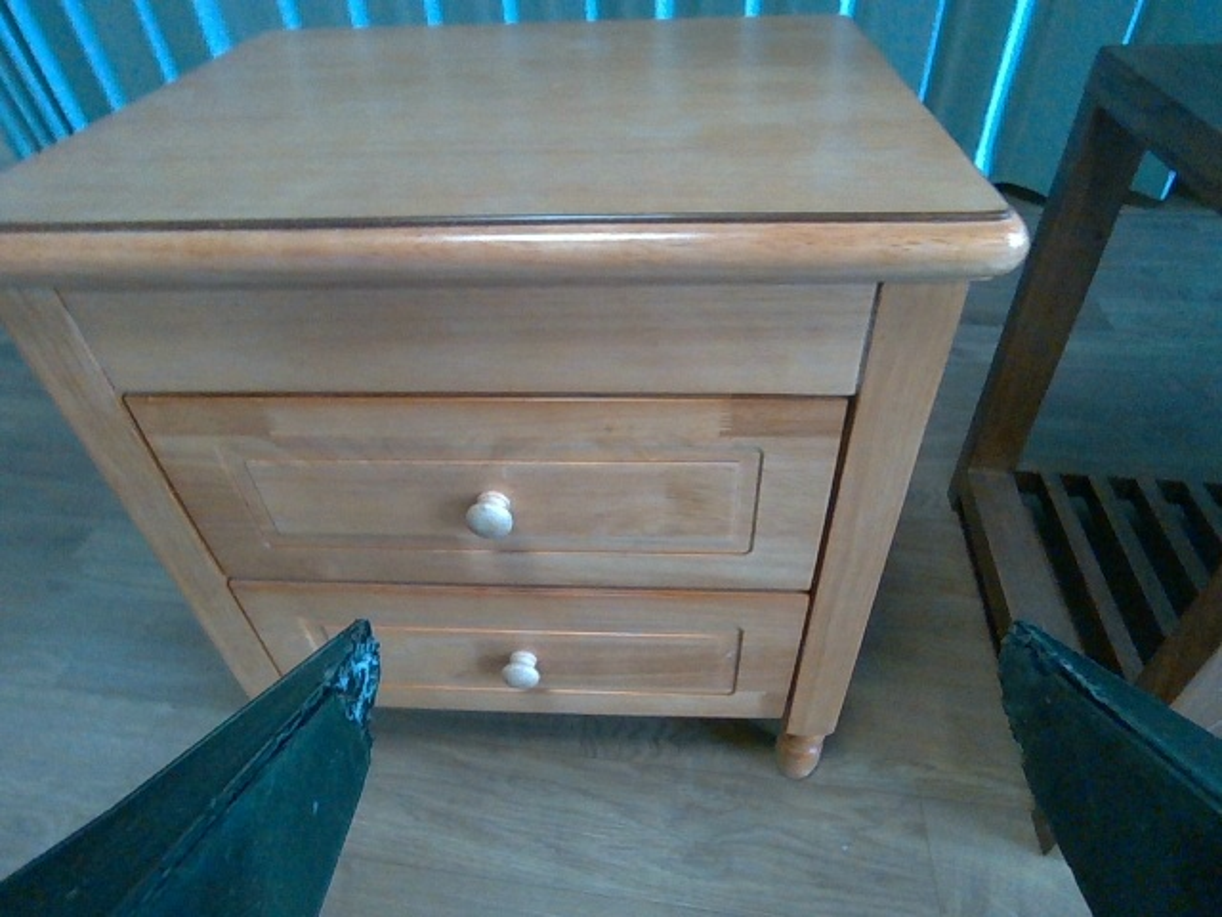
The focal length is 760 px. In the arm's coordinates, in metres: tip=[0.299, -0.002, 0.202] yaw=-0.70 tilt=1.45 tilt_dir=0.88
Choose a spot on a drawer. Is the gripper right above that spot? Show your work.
Drawer: pixel (680, 491)
Spot straight below the gripper: below the picture
Error right in the picture ~ 0.018 m
Error up in the picture ~ 0.248 m
Picture right, in the arm's axes = (cos(yaw), sin(yaw)) = (cos(-0.70), sin(-0.70)) = (0.765, -0.644)
Picture up, in the arm's axes = (-sin(yaw), cos(yaw)) = (0.644, 0.765)
Move = error right * picture right + error up * picture up = 0.018 * (0.765, -0.644) + 0.248 * (0.644, 0.765) = (0.173, 0.178) m
New position = tip + move = (0.299, -0.002) + (0.173, 0.178) = (0.472, 0.176) m
Length of the move = sqrt(0.173**2 + 0.178**2) = 0.248 m
Lined up (within 0.02 m)? 0.248 >= 0.02, so no
